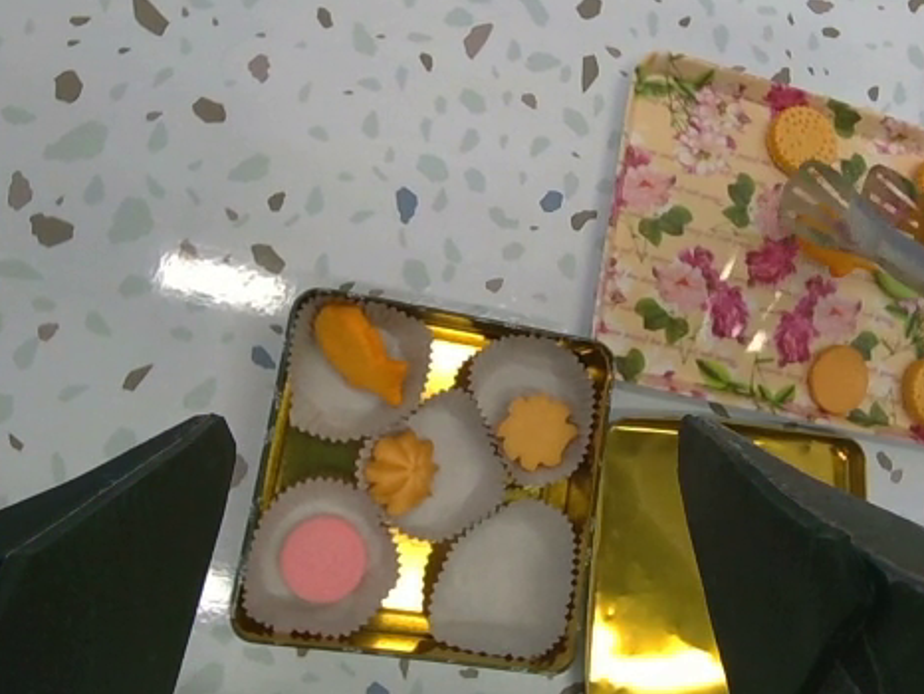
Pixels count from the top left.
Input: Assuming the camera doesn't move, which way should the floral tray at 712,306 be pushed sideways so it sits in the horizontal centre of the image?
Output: left
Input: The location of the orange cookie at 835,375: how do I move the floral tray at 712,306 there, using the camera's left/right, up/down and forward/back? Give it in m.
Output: 0.079 metres right, 0.044 metres down, 0.003 metres forward
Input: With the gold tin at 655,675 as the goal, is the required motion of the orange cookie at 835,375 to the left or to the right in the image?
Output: left
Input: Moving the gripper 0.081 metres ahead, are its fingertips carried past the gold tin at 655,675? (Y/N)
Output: Y
